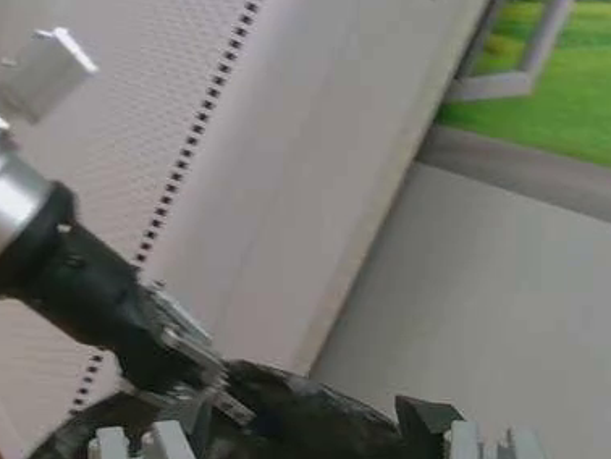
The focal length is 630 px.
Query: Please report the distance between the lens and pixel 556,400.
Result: about 99.1 centimeters
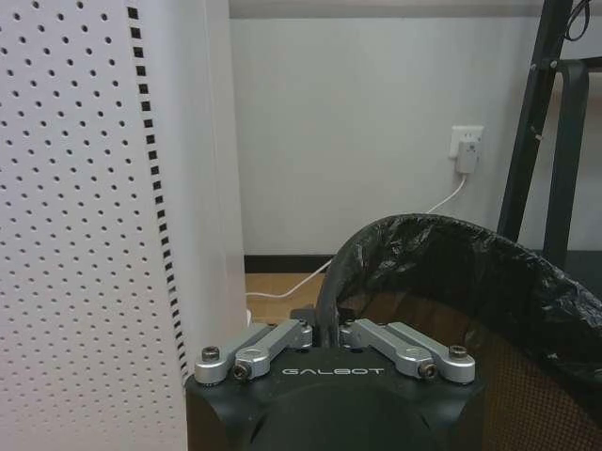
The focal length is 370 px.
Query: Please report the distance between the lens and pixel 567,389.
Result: about 25.8 centimeters
